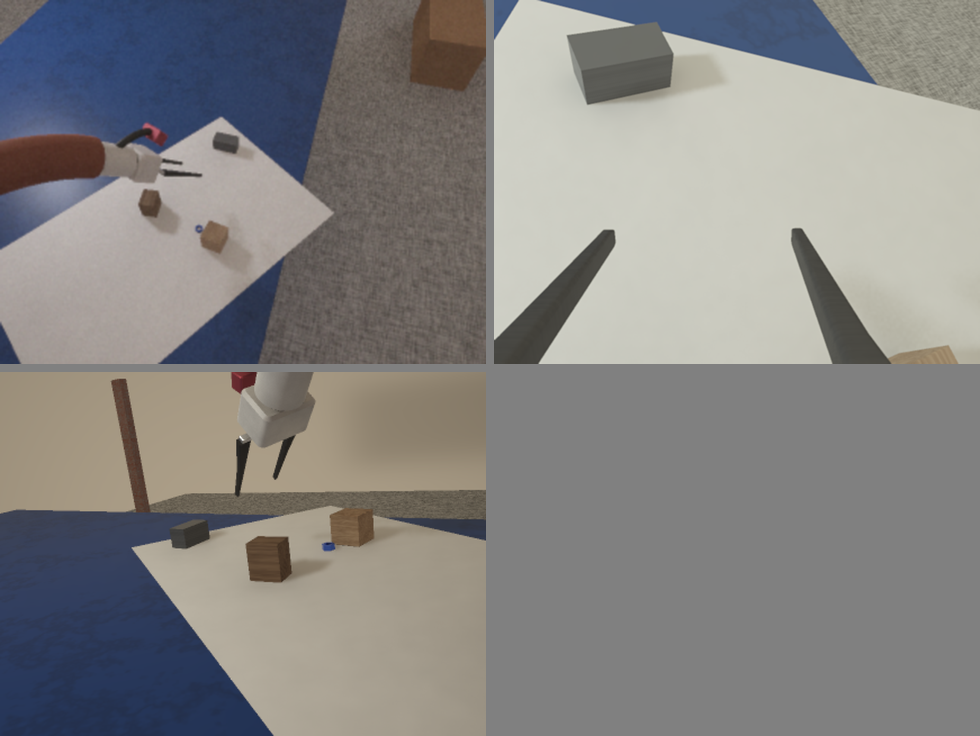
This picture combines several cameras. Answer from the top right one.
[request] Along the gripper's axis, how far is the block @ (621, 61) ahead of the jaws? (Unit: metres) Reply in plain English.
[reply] To be level with the block @ (621, 61), the gripper must still advance 0.139 metres.
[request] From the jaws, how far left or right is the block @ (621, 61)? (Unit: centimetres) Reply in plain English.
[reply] The left/right gap between the gripper fingers and the block @ (621, 61) measures 6.2 centimetres left.
